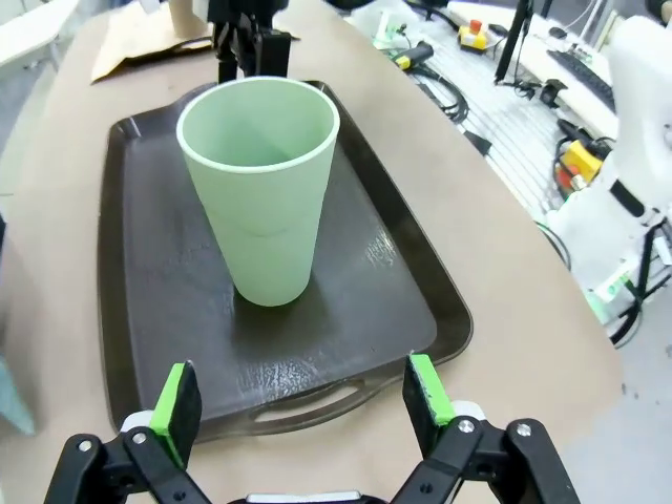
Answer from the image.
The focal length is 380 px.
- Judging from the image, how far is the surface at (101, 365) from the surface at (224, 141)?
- Close to 21.0 centimeters.
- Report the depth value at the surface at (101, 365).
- Roughly 27.2 centimeters.
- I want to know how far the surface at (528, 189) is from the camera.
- About 63.5 centimeters.
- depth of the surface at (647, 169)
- Depth: 33.0 centimeters.
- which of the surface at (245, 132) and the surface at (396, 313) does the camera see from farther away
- The surface at (396, 313) is farther.
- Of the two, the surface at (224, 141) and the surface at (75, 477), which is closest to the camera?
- Going with the surface at (75, 477).
